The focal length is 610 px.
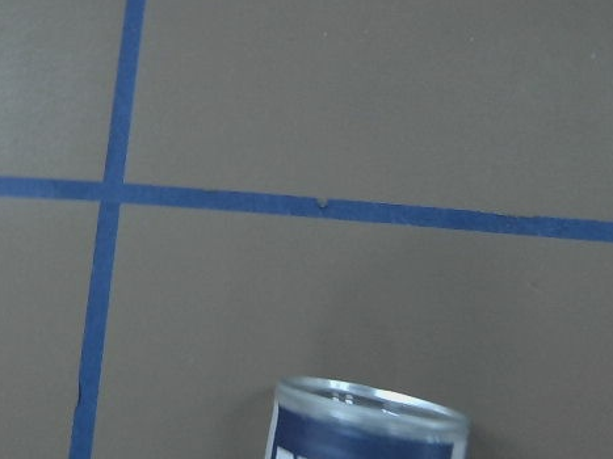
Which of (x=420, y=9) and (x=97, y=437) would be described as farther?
(x=420, y=9)

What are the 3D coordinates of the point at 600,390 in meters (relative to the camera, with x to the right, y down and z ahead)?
(0.129, 0.070, 0.280)

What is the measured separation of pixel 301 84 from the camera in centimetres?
28.7

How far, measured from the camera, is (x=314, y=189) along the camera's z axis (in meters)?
0.282

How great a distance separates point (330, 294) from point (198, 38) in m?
0.136

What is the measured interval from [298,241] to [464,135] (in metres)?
0.092

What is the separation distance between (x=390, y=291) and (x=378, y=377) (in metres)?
0.038

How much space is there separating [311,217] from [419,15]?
4.36 inches

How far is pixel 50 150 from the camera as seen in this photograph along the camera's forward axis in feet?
0.913

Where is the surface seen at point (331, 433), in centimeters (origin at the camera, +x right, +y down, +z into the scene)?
(0.8, 7.1, 21.8)

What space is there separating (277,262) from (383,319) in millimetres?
54

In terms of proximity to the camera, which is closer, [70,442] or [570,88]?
[70,442]

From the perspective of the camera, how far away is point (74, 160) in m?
0.278

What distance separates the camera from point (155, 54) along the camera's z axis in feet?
0.934

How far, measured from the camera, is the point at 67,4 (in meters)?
0.285

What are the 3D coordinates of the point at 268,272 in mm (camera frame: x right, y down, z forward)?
(-17, 19, 278)

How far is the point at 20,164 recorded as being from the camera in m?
0.277

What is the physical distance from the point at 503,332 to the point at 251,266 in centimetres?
11.6

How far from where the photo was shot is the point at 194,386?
27.2 centimetres

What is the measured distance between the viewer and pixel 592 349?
11.09 inches
